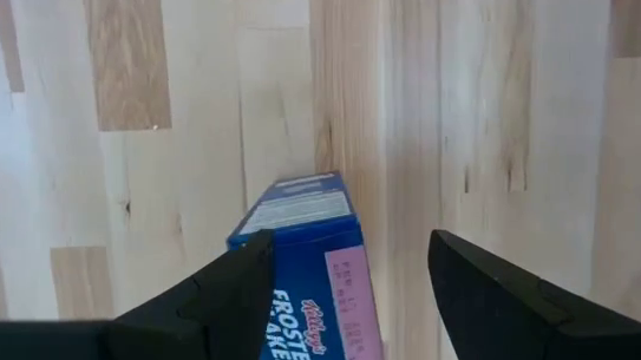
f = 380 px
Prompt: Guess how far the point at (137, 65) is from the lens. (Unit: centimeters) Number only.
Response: 22.8

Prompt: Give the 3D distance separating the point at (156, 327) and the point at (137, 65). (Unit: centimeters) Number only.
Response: 21.2

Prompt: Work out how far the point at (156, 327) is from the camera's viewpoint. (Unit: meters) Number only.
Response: 0.056

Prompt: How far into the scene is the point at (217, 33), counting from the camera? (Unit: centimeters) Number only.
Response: 22.5

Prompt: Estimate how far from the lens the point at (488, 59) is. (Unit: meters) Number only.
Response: 0.224

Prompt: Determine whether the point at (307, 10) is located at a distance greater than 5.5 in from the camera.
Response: Yes

